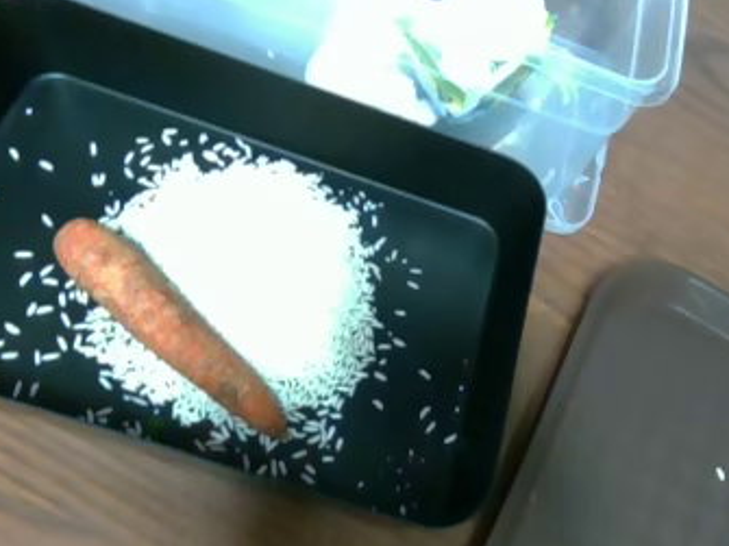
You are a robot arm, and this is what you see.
> In image coordinates where y increases downward, which object has the bigger y value: the orange carrot located at (170, 327) or the yellow-green wrapper located at (473, 53)?
1. the orange carrot
2. the yellow-green wrapper
1. the orange carrot
> In pixel coordinates, is x of the yellow-green wrapper located at (473, 53) minus x of the orange carrot located at (170, 327) positive or negative?
1. positive
2. negative
1. positive
> Moving from the yellow-green wrapper located at (473, 53) to the orange carrot located at (170, 327), does the horizontal pixel coordinate increase?
1. yes
2. no
2. no
> Turn the image a quarter turn counterclockwise. Which of the yellow-green wrapper located at (473, 53) or the orange carrot located at (170, 327) would then be further left?
1. the orange carrot
2. the yellow-green wrapper
2. the yellow-green wrapper
